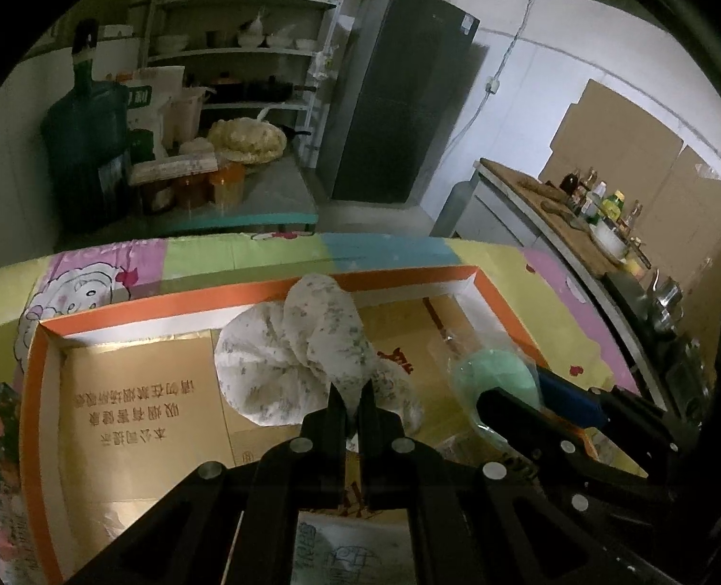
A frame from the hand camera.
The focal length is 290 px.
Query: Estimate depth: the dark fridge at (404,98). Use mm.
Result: 1411mm
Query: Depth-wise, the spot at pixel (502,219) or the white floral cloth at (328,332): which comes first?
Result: the white floral cloth at (328,332)
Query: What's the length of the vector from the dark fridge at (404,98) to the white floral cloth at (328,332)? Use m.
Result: 1.759m
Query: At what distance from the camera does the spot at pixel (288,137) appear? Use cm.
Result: 155.9cm
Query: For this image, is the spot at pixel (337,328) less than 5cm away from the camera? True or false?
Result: false
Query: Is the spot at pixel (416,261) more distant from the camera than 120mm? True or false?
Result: true
